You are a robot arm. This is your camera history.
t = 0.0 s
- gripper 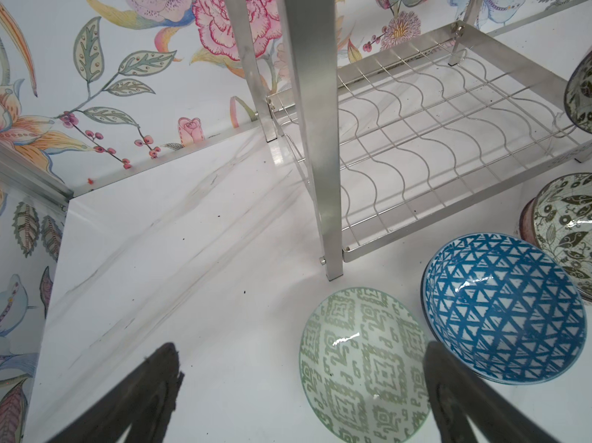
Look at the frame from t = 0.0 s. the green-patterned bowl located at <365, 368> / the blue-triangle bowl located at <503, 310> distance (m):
0.150
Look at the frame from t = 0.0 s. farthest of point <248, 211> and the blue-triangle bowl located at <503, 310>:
point <248, 211>
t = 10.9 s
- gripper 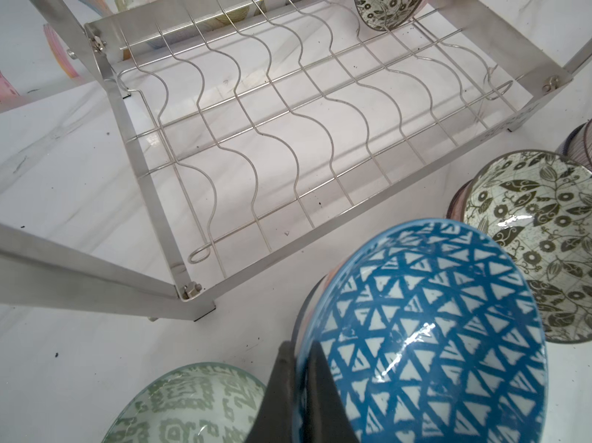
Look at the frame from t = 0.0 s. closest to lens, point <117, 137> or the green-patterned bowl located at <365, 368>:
green-patterned bowl located at <365, 368>
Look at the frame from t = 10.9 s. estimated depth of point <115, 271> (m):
0.106
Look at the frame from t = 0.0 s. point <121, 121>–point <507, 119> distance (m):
0.647
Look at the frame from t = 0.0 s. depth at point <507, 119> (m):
0.383
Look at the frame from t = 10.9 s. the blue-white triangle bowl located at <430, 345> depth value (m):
0.138
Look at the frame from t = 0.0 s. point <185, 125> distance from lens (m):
0.484
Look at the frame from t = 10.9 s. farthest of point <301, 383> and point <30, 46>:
point <30, 46>
